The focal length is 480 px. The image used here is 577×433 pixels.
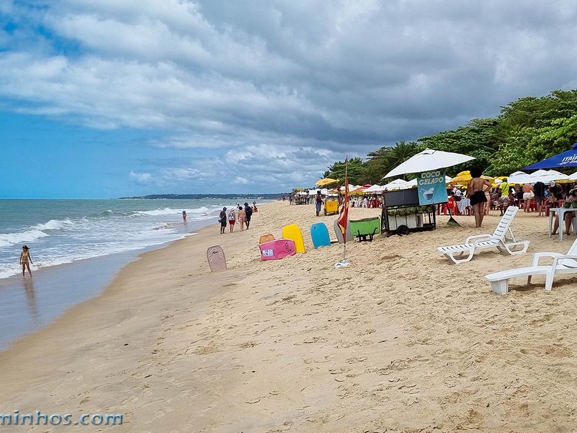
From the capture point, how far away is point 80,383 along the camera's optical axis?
482cm

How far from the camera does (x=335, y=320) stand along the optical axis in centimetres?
559

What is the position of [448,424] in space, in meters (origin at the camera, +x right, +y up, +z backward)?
(0.98, -1.28, -3.04)

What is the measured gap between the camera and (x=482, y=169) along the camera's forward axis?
3682 centimetres

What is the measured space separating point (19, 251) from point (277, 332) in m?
18.4

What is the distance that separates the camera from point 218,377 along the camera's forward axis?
4424mm

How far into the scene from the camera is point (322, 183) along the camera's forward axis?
1356 inches

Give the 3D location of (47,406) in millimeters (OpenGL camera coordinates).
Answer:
(-2231, -1761, -4300)

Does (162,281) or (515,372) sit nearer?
(515,372)

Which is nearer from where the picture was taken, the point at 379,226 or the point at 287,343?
the point at 287,343

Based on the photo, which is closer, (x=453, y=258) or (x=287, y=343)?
(x=287, y=343)

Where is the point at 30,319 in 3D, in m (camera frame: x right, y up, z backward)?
(-4.71, -1.89, -8.47)

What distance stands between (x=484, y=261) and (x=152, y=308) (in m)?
5.44

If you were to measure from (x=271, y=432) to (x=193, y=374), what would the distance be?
5.04 ft

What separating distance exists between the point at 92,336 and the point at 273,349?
3.36 metres

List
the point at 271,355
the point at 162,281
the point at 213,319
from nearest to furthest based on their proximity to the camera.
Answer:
1. the point at 271,355
2. the point at 213,319
3. the point at 162,281

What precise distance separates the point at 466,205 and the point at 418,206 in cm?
787

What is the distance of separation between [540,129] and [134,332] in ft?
67.1

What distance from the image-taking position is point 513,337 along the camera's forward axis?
418cm

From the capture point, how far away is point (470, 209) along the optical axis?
1917 cm

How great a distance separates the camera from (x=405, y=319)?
519cm

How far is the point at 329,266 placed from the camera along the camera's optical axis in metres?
9.28

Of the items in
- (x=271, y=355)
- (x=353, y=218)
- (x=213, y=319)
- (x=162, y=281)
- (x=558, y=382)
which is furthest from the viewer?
(x=353, y=218)
